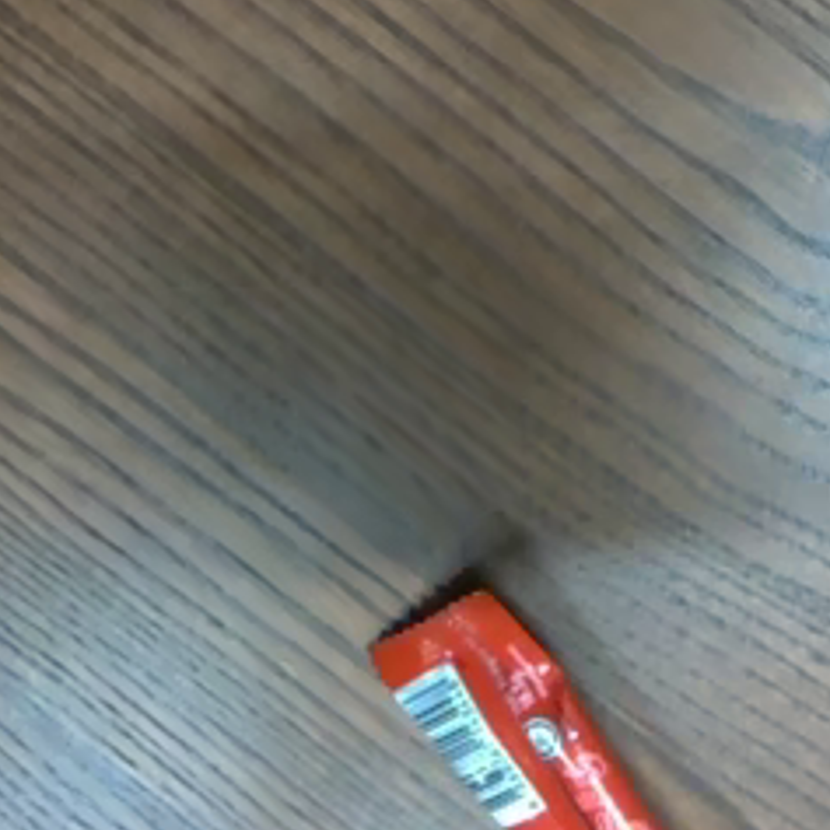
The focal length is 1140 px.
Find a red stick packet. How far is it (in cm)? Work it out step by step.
Location: (520, 744)
Opposite edges: (480, 799), (586, 712)
Apparent size = sqrt((586 - 480)**2 + (799 - 712)**2) = 137 px
Actual size ~ 2.6 cm
Distance = focal length * actual size / apparent size = 1140 * 2.6 / 137 = 21.6 cm
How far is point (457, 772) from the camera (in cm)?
23.0
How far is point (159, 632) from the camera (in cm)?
23.0
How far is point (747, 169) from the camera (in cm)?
21.8
